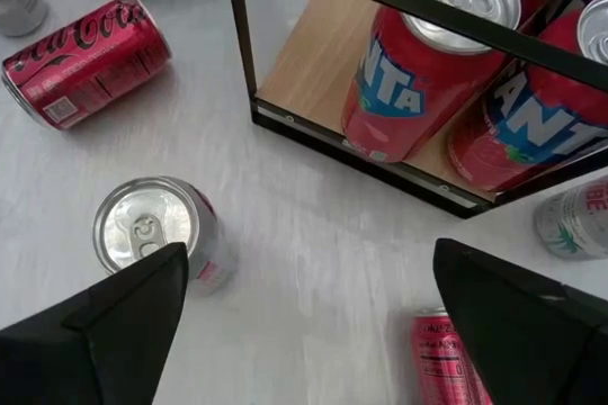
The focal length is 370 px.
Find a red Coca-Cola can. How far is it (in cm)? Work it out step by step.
Pixel: (85, 62)
Edge pixels: (19, 104), (155, 24)
Span in the image = sqrt((155 - 19)**2 + (104 - 24)**2) = 158 px
Actual span ~ 12.0 cm
Distance from the camera = focal length * actual span / span in the image = 370 * 12.0 / 158 = 28.1 cm
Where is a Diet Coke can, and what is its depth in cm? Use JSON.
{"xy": [158, 231], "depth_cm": 18.2}
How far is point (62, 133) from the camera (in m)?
0.33
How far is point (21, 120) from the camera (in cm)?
33.6
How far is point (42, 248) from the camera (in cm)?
30.5
